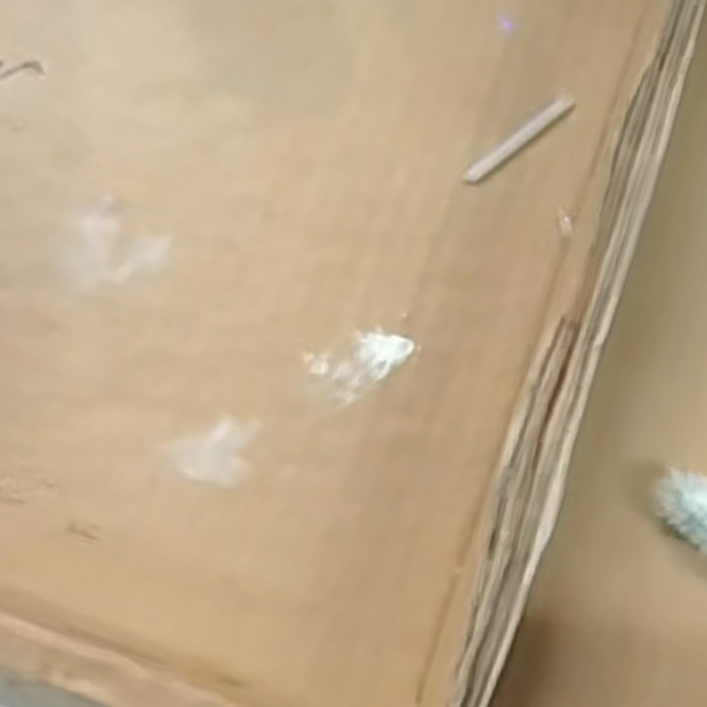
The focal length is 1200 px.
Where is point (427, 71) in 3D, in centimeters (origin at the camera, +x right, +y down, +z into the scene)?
(2.4, -9.1, 38.8)

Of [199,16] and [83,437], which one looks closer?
[83,437]

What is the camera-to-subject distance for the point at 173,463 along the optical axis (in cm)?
34.4

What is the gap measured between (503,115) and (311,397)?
11.1 cm

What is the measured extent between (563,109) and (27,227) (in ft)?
0.559

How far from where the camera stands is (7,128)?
0.378m

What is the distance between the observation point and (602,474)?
0.344 metres

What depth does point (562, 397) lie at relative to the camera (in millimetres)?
304

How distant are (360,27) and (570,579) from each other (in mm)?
189

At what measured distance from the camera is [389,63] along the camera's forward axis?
38.9 centimetres

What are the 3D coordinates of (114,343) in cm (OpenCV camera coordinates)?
(-7.1, -0.3, 35.5)

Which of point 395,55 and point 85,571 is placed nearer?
point 85,571

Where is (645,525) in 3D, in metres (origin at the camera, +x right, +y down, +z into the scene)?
(0.083, 0.049, 0.339)

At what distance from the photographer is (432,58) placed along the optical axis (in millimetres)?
389

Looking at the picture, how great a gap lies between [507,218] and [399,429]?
75 millimetres

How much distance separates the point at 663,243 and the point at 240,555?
0.160 metres

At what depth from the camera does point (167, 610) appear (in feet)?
1.086

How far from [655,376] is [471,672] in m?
0.117

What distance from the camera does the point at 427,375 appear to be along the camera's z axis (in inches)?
13.97

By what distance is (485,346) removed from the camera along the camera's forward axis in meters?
0.358

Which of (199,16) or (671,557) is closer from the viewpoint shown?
(671,557)
